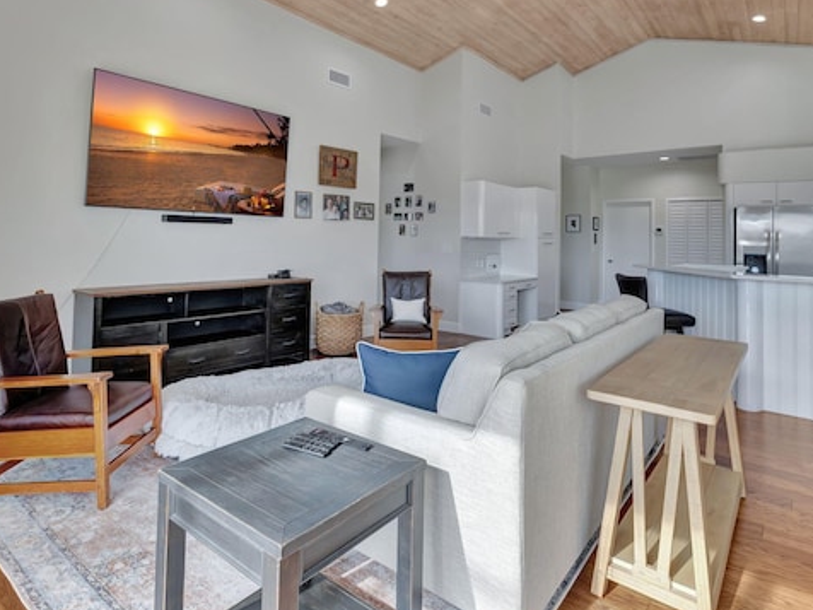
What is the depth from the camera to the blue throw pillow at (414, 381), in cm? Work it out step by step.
Opposite edges: (356, 348), (456, 356)
Physical size parallel to the image plane ~ 37.6 cm
Size in the image = sqrt((456 - 356)**2 + (356 - 348)**2) = 100 px
Focal length ~ 480 px
Depth = focal length * physical size / size in the image = 480 * 37.6 / 100 = 180.5 cm
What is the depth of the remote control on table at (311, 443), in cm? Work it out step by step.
Opposite edges: (283, 443), (347, 440)
Physical size parallel to the image plane ~ 19.7 cm
Size in the image = sqrt((347 - 283)**2 + (443 - 440)**2) = 64 px
Depth = focal length * physical size / size in the image = 480 * 19.7 / 64 = 147.8 cm
